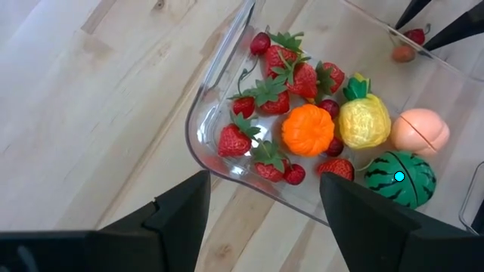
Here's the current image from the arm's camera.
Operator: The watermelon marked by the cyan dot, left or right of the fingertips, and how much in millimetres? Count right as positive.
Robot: +133
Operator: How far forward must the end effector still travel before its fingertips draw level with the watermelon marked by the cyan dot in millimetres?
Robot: 103
